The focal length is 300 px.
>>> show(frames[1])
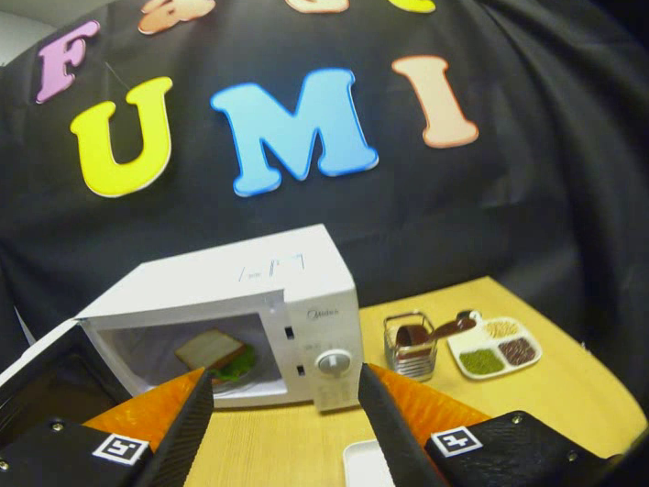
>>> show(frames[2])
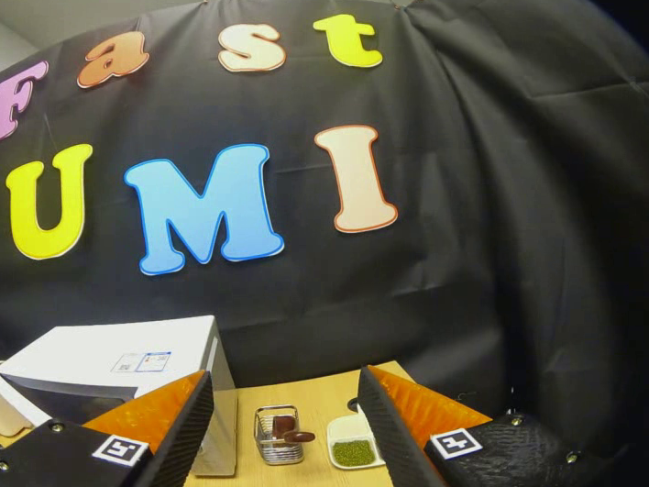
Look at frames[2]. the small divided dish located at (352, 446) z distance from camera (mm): 387
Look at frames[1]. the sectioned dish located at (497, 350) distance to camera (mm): 419
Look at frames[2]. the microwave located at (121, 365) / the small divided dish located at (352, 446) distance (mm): 410
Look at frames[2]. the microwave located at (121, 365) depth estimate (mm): 325
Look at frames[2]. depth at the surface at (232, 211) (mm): 627
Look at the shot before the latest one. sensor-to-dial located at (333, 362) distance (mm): 335
